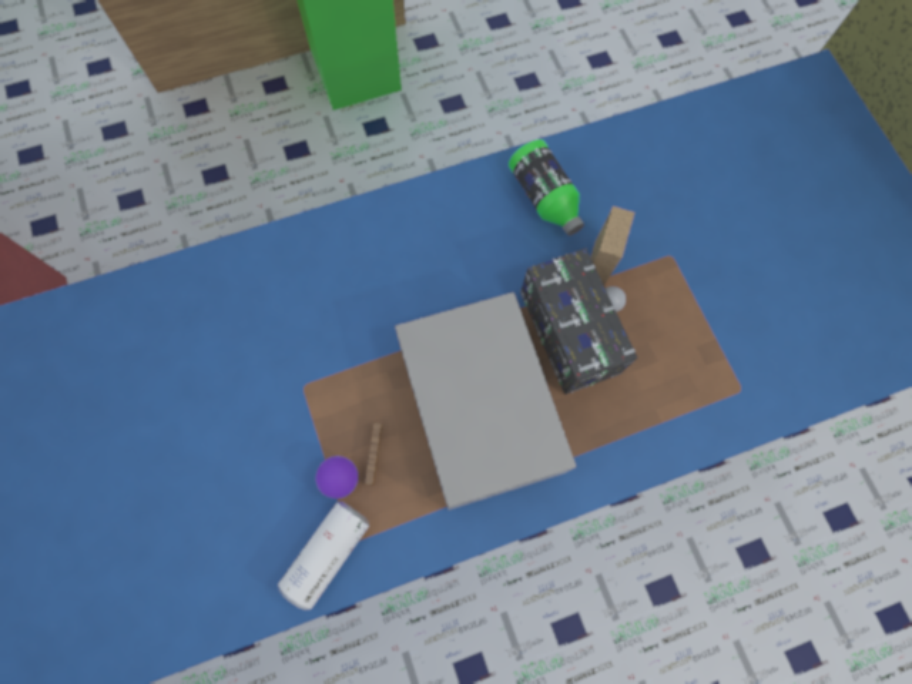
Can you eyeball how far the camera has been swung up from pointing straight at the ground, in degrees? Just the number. 17
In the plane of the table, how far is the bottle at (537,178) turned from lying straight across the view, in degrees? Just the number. 62
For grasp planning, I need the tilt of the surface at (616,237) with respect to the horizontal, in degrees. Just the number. 0
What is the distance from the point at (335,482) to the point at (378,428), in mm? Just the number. 98
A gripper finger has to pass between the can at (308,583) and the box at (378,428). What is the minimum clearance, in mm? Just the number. 36
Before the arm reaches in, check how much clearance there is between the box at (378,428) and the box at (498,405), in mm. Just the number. 57
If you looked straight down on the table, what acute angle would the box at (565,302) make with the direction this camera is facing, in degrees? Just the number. 23
